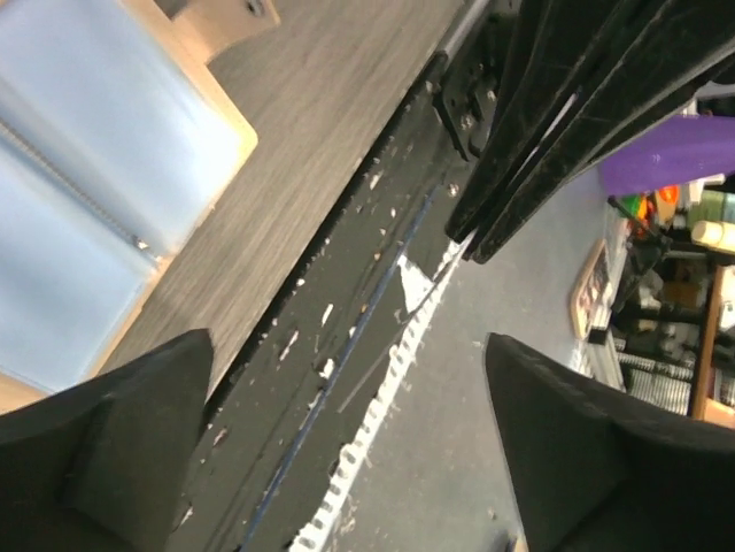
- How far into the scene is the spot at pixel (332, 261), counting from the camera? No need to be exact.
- Approximately 30cm.
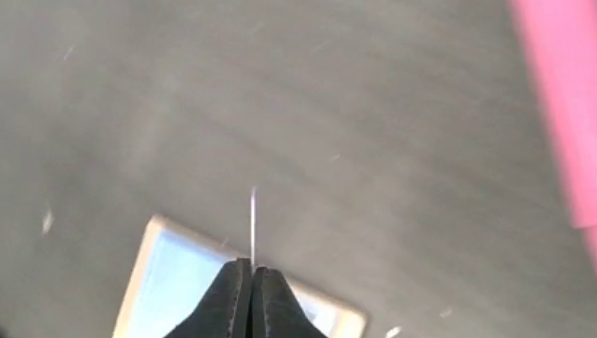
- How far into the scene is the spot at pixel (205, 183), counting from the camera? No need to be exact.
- Approximately 38cm.
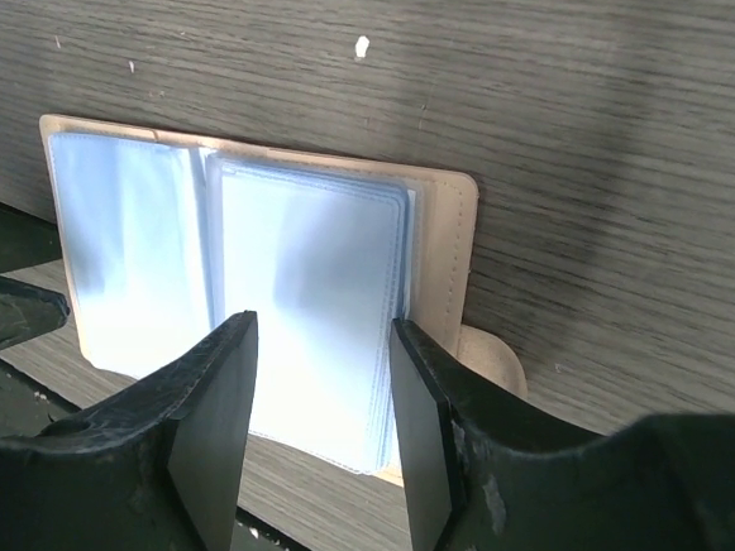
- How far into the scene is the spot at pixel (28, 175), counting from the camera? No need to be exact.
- Approximately 21cm.
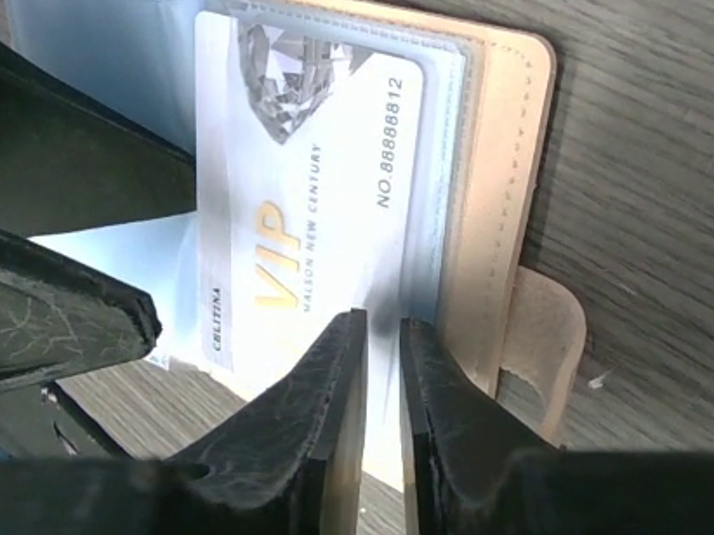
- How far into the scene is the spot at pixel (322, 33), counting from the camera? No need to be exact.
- Approximately 14cm.
